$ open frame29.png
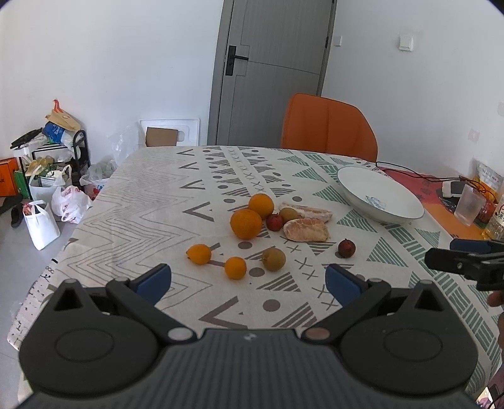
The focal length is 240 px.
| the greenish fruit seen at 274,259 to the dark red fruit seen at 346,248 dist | 0.108 metres |
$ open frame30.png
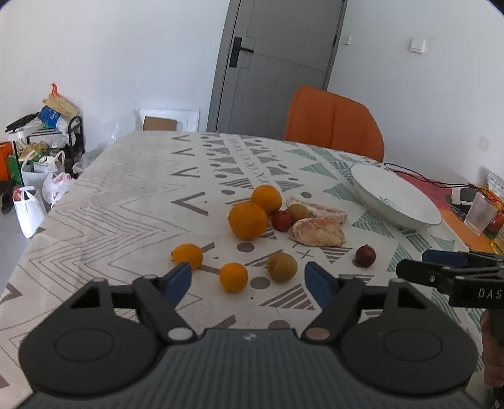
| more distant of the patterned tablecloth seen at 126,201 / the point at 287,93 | The point at 287,93 |
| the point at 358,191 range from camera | 0.355 metres |
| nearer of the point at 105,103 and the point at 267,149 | The point at 267,149 |
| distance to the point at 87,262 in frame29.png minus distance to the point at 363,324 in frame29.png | 0.162 metres |
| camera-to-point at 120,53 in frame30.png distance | 1.154 metres |
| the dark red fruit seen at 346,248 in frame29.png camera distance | 0.293 metres |
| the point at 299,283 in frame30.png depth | 0.210 metres |
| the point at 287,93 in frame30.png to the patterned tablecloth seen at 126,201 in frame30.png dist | 1.664 metres |
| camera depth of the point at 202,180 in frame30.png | 0.328 metres |
